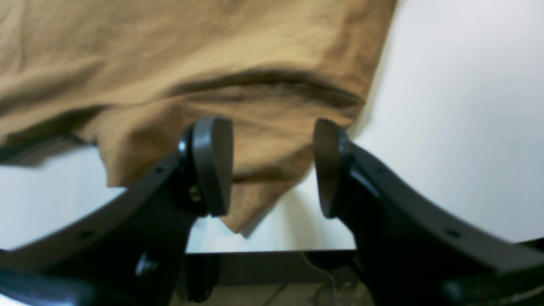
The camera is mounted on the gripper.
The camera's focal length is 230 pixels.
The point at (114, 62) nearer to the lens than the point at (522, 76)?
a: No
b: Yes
b

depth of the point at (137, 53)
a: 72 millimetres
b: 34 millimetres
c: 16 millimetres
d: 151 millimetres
d

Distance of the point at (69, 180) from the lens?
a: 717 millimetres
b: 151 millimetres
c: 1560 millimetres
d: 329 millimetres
b

